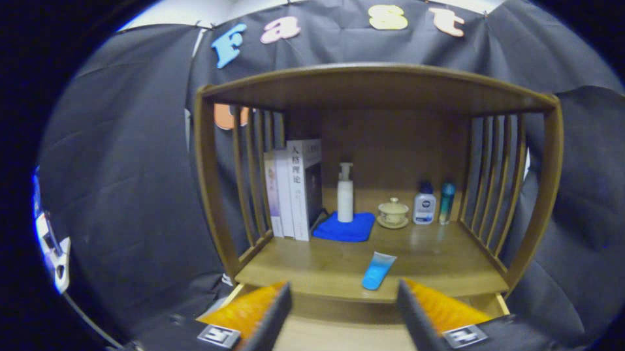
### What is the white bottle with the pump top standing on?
A folded blue cloth

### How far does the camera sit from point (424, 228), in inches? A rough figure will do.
20 inches

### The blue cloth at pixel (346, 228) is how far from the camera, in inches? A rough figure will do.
21 inches

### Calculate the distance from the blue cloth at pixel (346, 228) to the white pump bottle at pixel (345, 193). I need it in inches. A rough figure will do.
4 inches

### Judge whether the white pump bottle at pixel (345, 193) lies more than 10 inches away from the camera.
yes

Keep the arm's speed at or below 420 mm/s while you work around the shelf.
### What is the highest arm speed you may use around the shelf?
You may move the arm at up to 420 mm/s.

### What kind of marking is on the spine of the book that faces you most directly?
Its spine has dark Chinese characters printed down it.

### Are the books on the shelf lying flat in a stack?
No, they are standing upright.

